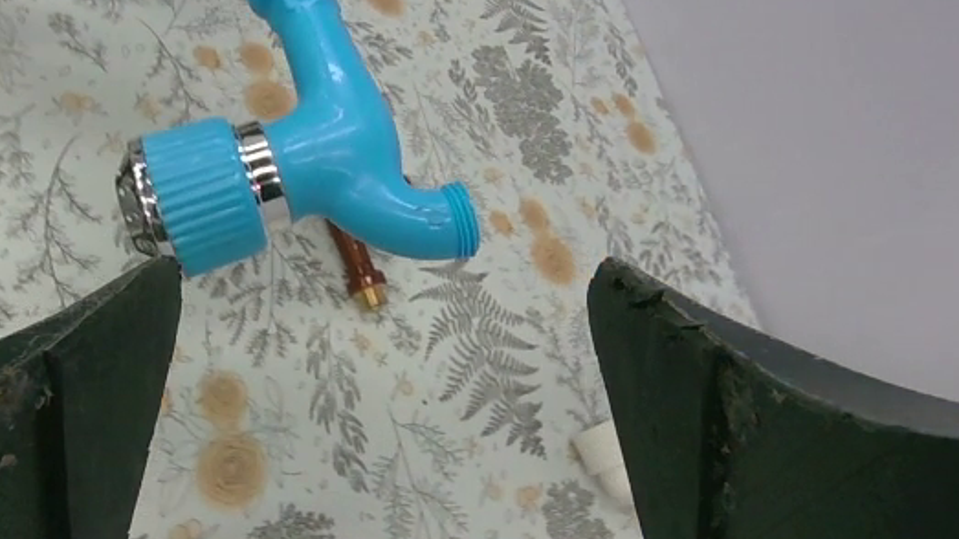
If a level laser beam moves upward across the image from its bottom, which of the bright blue faucet at (206,187) or the white fitting at (598,446) does it cross first? Answer: the white fitting
If I'm facing the camera, should I look to my left or right of the white fitting at (598,446) to find the bright blue faucet at (206,187)? Answer: right
In the camera view, does sliding the white fitting at (598,446) away from the bright blue faucet at (206,187) mean moving it right or left? Answer: right
